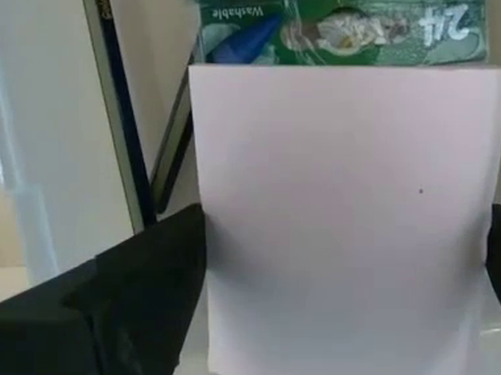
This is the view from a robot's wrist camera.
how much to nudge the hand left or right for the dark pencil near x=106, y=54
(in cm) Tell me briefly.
Close to 6.6 cm to the left.
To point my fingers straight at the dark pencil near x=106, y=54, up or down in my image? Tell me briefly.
Camera frame says up.
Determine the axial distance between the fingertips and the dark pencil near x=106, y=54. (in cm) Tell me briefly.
About 2.2 cm, forward only.
